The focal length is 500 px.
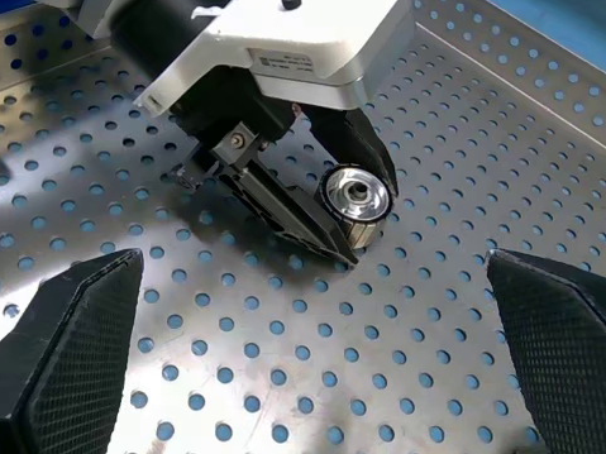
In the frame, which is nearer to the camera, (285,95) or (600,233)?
(285,95)

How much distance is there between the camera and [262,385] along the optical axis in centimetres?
19.7

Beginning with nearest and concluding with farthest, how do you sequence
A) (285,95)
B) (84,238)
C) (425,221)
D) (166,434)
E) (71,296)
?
(71,296)
(285,95)
(166,434)
(84,238)
(425,221)

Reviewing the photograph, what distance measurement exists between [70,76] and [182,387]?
179 mm

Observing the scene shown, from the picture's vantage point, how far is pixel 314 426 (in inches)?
7.64

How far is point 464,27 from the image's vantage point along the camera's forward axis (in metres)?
0.363

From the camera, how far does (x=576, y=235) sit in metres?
0.294

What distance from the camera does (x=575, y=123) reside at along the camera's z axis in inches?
13.90

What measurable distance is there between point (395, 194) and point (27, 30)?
19.9 cm

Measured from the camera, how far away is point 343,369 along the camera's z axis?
211mm

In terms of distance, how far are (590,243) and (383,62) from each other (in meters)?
0.213

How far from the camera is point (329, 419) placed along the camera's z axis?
0.197 metres

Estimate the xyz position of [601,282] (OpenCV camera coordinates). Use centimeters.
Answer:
(4.5, 0.8, 8.0)

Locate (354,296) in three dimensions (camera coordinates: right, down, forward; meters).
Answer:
(0.023, 0.032, 0.232)

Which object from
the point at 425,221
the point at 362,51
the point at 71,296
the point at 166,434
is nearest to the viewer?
the point at 71,296

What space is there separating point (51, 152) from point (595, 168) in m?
0.325

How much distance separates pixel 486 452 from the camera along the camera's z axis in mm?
208

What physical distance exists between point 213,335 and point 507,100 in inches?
10.52

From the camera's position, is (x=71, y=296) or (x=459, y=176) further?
(x=459, y=176)

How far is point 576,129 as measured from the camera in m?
0.353

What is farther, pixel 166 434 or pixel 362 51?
pixel 166 434

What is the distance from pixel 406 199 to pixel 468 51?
0.161m

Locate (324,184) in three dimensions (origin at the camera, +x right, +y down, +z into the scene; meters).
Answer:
(0.010, -0.020, 0.234)
